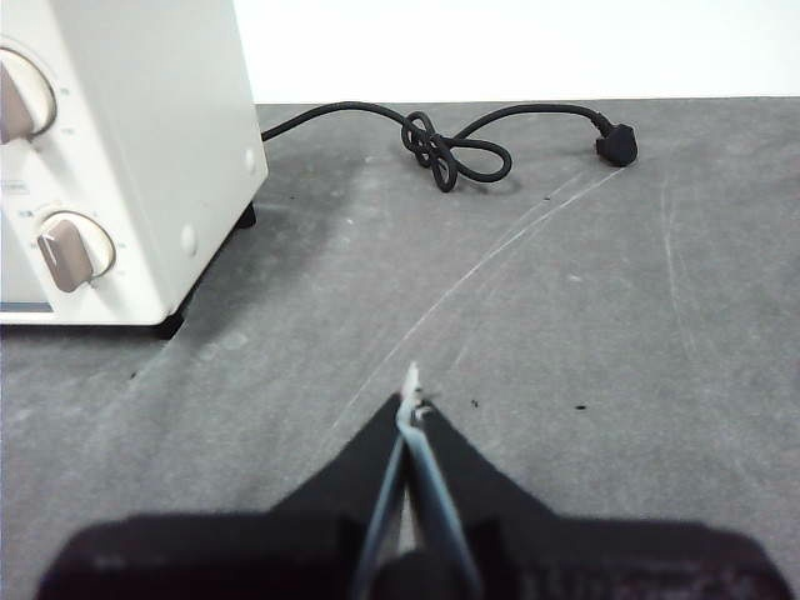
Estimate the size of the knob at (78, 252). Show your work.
Real span ≈ 3.5 cm
Opposite edges: (58, 212), (91, 278)
Span in the image = sqrt((91 - 58)^2 + (278 - 212)^2) = 74 px
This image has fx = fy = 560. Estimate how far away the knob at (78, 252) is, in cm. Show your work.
Distance from the camera = focal length * real span / span in the image = 560 * 3.5 / 74 = 26.5 cm
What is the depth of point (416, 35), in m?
0.670
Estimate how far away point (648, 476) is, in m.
0.247
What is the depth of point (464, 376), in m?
0.304
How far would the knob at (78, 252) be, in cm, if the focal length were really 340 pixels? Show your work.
Distance from the camera = focal length * real span / span in the image = 340 * 3.5 / 74 = 16.1 cm
